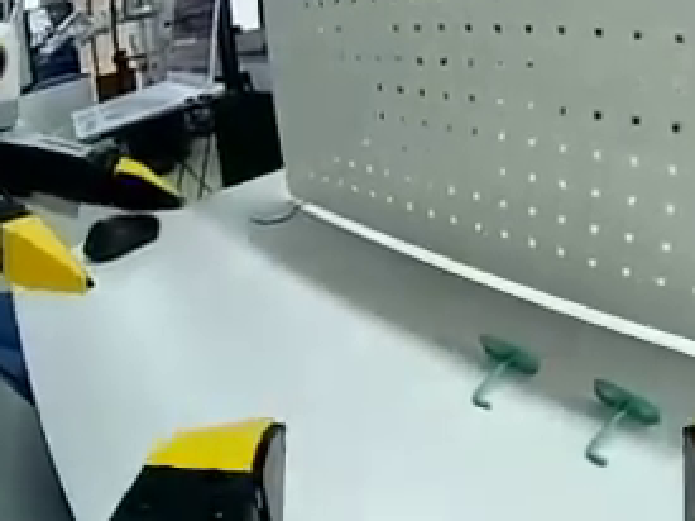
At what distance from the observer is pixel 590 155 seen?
30.7 cm

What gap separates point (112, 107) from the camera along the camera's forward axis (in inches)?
36.58

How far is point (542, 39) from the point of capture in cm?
30.0

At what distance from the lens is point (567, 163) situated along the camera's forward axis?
0.32 meters

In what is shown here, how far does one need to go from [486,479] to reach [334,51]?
385mm

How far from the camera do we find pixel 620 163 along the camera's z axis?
292 mm

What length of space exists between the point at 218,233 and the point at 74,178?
31.2 centimetres

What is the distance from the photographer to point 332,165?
0.55 metres

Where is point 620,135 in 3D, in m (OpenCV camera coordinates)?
(0.162, -0.073, 0.284)

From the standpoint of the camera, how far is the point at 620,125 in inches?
11.08

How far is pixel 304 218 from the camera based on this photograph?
24.00 inches

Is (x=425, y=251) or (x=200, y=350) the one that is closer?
(x=200, y=350)

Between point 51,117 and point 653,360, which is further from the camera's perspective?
point 51,117

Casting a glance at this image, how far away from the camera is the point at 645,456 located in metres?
0.24

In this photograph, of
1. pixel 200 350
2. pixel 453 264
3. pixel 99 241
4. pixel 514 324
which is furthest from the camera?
pixel 99 241

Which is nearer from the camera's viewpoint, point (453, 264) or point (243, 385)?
point (243, 385)

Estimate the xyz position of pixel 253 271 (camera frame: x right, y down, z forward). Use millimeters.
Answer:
(-91, 12, 514)

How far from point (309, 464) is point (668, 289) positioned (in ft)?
0.81

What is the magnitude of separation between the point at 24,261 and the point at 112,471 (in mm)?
158

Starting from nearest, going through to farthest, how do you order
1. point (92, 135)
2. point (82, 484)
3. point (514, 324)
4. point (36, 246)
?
1. point (36, 246)
2. point (82, 484)
3. point (514, 324)
4. point (92, 135)

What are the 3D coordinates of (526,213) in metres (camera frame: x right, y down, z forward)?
(0.129, -0.033, 0.369)

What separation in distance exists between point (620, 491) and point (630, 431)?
0.150ft

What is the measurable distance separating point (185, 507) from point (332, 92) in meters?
0.47
